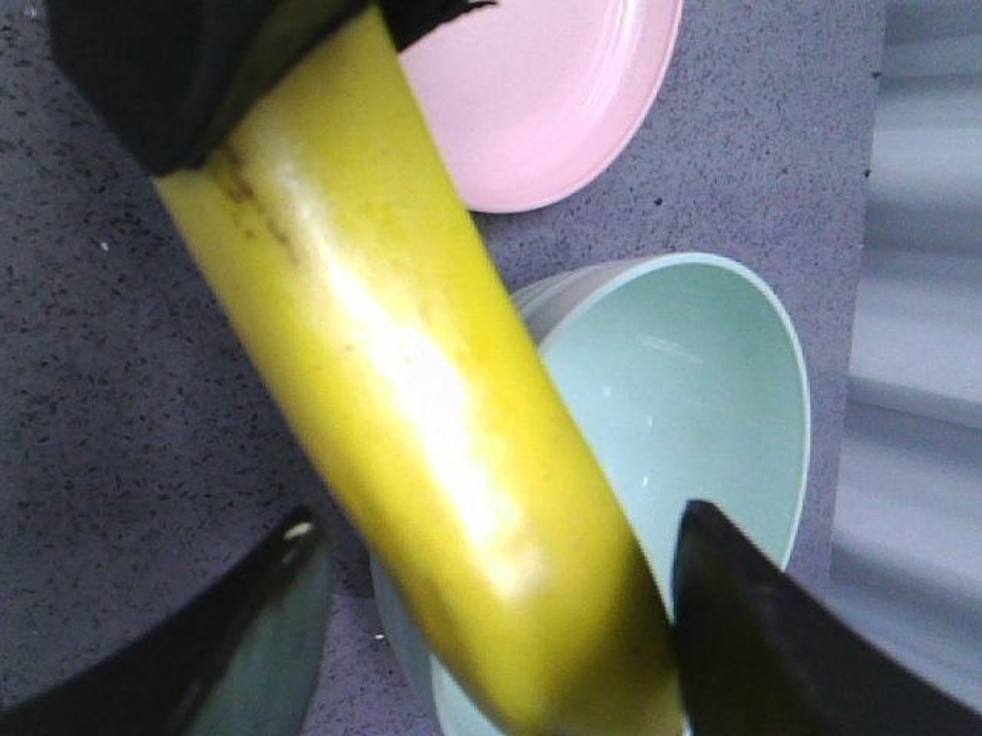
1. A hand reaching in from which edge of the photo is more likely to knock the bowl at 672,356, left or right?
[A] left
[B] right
[B] right
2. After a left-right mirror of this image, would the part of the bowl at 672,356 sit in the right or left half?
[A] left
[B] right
[A] left
